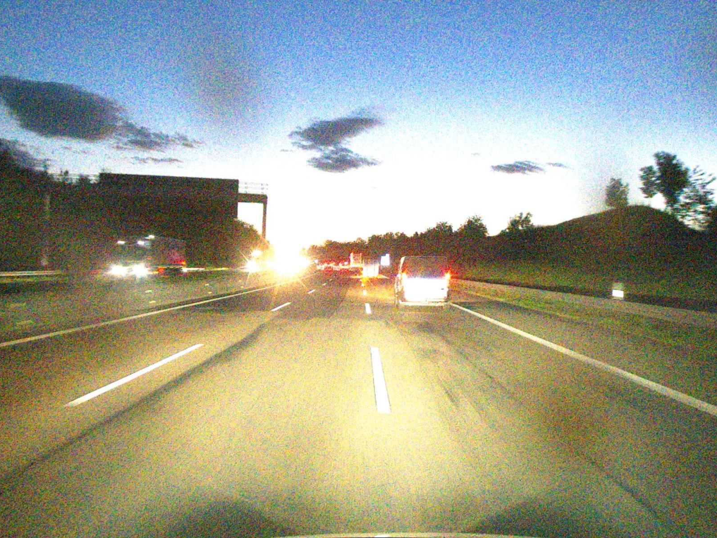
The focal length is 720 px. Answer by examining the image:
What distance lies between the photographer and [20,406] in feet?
26.3

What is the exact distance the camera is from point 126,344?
564 inches

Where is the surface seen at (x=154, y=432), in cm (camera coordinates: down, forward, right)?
(145, 680, -190)

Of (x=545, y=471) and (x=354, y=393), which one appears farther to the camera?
(x=354, y=393)

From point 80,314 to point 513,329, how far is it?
1228 cm

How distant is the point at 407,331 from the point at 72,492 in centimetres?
1360

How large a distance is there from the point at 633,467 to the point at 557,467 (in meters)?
0.61

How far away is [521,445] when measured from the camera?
21.3 ft

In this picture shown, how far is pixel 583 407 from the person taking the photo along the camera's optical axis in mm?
8233

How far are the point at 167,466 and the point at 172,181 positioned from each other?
215ft

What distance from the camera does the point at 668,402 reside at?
28.3 ft

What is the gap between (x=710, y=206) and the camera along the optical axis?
66641mm

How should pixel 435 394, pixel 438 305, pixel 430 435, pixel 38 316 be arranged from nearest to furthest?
pixel 430 435 → pixel 435 394 → pixel 38 316 → pixel 438 305

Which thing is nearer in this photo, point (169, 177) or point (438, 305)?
point (438, 305)

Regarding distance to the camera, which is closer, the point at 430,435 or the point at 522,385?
the point at 430,435

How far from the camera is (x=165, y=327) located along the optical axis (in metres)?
18.6

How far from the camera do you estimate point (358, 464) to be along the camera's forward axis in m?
5.86

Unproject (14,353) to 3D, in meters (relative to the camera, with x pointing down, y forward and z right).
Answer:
(1.41, 12.84, -6.02)

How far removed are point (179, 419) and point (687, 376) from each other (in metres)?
7.57

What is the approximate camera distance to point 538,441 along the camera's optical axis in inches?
265

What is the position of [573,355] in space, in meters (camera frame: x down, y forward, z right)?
(1.54, 13.40, 4.02)

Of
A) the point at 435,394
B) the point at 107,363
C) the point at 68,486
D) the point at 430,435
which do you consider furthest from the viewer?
the point at 107,363

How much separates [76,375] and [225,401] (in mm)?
3134
